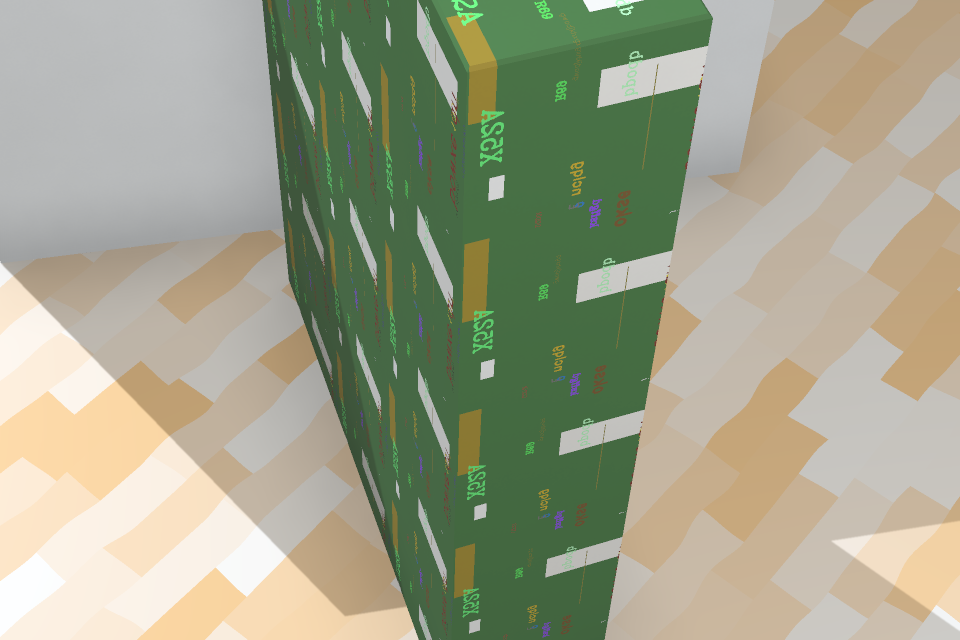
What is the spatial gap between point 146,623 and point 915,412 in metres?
0.289

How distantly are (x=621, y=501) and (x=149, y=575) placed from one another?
0.623ft

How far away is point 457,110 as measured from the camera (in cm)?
34.8

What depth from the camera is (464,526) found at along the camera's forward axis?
465 mm

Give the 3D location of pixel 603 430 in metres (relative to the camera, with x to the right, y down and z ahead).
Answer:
(0.032, 0.029, 0.451)

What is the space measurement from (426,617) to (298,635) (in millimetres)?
53

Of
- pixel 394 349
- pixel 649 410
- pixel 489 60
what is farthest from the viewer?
pixel 649 410

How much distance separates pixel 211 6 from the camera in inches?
23.40

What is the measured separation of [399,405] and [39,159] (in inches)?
8.32

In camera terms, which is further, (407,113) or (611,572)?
(611,572)

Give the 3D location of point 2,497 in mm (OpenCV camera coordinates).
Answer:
(-168, 63, 608)

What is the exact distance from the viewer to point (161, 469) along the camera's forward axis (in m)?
0.617

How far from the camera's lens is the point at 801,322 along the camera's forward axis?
2.187 ft

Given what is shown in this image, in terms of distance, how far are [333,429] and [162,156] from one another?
122 mm

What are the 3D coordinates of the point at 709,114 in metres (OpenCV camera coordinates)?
(0.091, -0.082, 0.685)

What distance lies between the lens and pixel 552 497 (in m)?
0.469

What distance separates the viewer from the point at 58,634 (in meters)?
0.576

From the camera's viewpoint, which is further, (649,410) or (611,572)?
(649,410)

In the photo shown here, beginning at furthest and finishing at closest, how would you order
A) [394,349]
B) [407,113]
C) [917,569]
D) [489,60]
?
[917,569] > [394,349] > [407,113] > [489,60]

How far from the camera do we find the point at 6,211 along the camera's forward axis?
25.71 inches

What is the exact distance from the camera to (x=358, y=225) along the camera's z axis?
49.1 centimetres

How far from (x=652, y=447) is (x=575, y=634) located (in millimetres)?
108

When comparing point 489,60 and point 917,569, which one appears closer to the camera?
point 489,60
